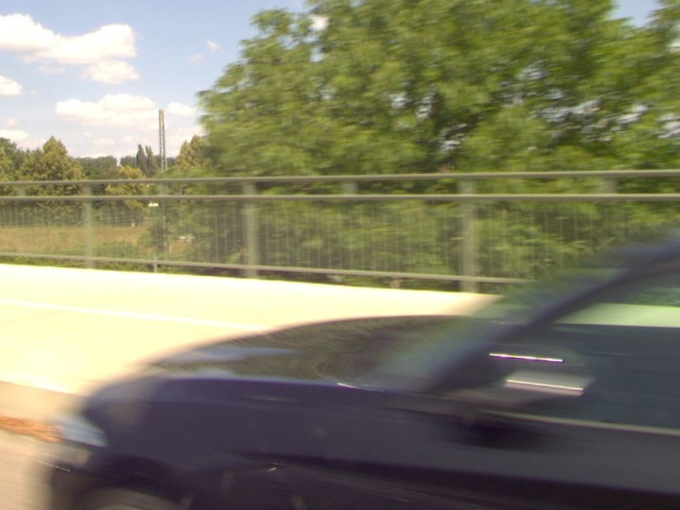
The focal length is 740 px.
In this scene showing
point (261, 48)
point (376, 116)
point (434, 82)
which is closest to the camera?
point (376, 116)

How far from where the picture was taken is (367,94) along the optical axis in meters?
10.5

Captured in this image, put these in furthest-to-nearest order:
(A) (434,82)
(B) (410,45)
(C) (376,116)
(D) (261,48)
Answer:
(D) (261,48)
(A) (434,82)
(B) (410,45)
(C) (376,116)

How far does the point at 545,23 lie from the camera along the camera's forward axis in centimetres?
1103

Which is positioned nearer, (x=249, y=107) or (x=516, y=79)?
(x=249, y=107)

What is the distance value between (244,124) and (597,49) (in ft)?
17.2

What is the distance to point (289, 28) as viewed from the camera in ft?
45.4

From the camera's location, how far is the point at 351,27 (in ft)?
42.9

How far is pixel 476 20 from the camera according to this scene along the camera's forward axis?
10763 millimetres

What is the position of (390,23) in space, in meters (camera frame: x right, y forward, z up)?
(0.75, 11.29, 3.34)

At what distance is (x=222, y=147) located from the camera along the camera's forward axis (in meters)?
9.54

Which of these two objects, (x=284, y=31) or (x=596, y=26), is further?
(x=284, y=31)

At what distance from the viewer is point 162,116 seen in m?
74.9

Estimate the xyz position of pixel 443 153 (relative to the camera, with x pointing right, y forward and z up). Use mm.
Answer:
(1876, 14317, 1834)

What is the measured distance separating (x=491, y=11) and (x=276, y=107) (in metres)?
3.33

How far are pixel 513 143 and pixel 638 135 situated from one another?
4578 mm

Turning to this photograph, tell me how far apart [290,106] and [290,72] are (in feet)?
1.76

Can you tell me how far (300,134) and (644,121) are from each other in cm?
665

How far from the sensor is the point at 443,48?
42.4 ft

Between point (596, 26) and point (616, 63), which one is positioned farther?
point (596, 26)

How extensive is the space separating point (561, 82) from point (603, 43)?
3.76ft

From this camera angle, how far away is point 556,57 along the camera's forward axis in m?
13.3

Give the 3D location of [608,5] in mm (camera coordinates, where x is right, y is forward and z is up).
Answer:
(4032, 12123, 3688)
